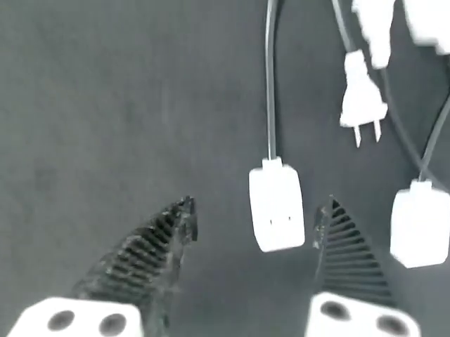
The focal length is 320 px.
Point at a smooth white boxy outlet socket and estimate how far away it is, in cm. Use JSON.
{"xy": [274, 184], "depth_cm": 20.8}
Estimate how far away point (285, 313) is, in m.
0.251
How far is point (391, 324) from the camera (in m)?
0.073
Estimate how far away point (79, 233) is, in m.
0.216
